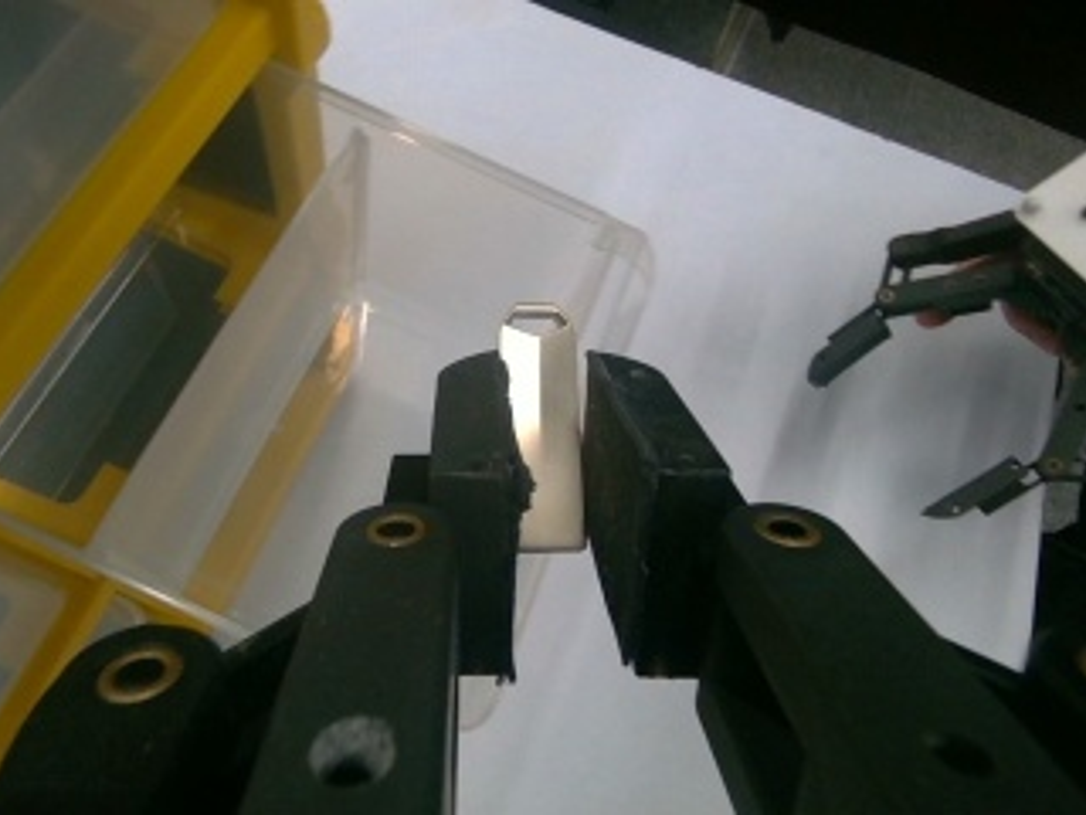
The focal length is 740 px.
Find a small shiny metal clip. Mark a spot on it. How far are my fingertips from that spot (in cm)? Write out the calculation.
Where the fingertips would meet: pixel (534, 421), depth ≈ 11.2 cm
Small shiny metal clip: pixel (534, 337), depth ≈ 9.7 cm
Ahead = object depth - fingertip depth = 9.7 - 11.2 = -1.5 cm
Right of the fingertips ≈ -0.1 cm
Down from the fingertips ≈ -1.1 cm
Straight-line distance = √(ahead² + right² + down²) = √((-1.5)² + (-0.1)² + (-1.1)²) = 1.9 cm
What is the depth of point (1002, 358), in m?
0.41
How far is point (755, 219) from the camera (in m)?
0.43
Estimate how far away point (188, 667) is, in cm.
6.0
